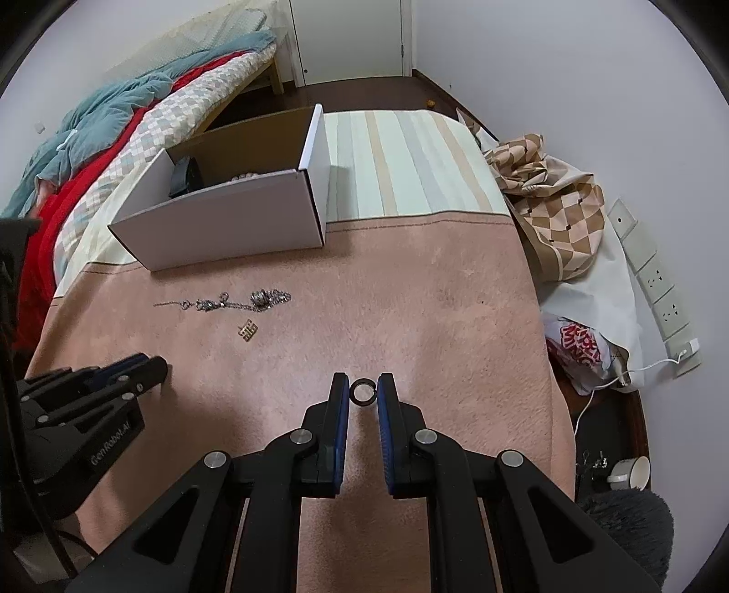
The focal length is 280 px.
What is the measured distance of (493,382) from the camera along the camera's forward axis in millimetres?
152

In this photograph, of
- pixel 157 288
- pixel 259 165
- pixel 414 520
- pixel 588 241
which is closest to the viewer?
pixel 414 520

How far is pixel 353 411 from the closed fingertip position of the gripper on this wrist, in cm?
2.9

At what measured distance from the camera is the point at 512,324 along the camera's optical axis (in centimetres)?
16.8

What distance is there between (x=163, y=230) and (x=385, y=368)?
192 millimetres

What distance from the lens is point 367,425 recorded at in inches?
5.72

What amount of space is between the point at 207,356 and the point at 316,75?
7.829 feet

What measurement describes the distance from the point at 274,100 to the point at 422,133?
1.975 m

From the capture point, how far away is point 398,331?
0.563ft

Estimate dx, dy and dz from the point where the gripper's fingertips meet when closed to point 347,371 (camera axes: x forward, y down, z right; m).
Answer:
(0.032, -0.001, -0.010)

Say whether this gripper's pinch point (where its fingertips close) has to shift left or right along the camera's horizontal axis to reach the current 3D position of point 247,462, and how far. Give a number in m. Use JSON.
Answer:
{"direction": "left", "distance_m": 0.035}

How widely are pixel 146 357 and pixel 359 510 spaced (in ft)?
0.571

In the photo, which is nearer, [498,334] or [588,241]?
[498,334]

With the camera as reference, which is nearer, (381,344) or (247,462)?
(247,462)

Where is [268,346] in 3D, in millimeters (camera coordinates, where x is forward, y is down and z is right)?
(172, 23, -60)

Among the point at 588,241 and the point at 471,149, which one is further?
the point at 588,241

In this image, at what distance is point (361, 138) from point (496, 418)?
0.312m

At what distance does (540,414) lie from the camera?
0.139m

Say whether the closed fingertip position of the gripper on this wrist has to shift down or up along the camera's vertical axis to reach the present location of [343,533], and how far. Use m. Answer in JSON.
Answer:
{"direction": "down", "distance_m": 0.083}

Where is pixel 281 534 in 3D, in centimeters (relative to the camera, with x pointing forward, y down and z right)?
(4.3, 4.6, -1.7)

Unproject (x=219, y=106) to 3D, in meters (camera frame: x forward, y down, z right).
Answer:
(0.691, -0.709, -0.496)

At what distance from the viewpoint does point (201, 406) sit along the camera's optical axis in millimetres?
153

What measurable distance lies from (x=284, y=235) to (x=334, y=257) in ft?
0.134

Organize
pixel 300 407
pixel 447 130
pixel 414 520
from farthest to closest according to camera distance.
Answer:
pixel 447 130 > pixel 300 407 > pixel 414 520

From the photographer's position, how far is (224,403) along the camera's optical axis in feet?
0.508

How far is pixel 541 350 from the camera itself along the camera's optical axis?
15.8 cm

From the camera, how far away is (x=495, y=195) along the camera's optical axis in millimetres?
229
